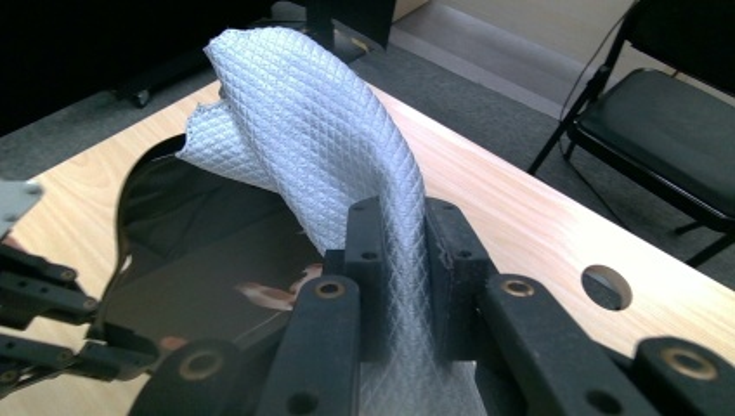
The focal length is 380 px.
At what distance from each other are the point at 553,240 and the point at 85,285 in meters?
0.48

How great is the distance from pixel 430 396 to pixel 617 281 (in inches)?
16.00

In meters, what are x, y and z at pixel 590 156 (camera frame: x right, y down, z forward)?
(0.871, -0.198, 1.463)

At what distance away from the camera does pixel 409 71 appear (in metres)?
1.80

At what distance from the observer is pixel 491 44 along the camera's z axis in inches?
66.24

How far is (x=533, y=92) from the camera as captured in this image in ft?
5.52

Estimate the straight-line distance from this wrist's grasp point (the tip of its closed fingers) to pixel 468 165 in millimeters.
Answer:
388

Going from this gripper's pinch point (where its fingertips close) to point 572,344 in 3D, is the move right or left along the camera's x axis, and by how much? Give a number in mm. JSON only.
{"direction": "right", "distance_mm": 21}

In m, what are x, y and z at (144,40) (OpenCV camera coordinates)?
(-0.790, -0.593, 1.328)

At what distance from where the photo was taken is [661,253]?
0.41 metres

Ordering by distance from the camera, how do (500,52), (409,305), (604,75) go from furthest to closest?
(500,52) → (604,75) → (409,305)

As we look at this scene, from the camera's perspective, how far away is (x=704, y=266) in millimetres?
1244

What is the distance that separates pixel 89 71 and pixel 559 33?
171.1cm

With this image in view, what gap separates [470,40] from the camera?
174.3 centimetres

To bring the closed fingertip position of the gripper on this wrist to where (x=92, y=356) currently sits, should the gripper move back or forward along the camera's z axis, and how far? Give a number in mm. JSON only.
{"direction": "forward", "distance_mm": 96}

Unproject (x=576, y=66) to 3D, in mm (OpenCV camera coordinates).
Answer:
(837, -563, 1497)

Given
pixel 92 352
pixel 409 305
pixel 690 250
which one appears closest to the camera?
pixel 409 305

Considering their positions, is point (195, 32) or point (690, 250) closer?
point (690, 250)

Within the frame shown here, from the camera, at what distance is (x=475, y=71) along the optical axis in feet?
5.83

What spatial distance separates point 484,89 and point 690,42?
1.08m

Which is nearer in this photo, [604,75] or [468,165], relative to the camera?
[468,165]

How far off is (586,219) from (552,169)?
43.07 inches

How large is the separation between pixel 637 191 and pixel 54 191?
5.384 feet

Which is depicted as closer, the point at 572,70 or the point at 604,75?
the point at 604,75

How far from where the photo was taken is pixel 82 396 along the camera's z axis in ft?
0.98

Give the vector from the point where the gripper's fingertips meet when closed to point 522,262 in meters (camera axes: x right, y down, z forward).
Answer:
(0.154, 0.051, 0.282)

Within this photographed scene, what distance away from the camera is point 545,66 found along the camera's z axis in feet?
5.20
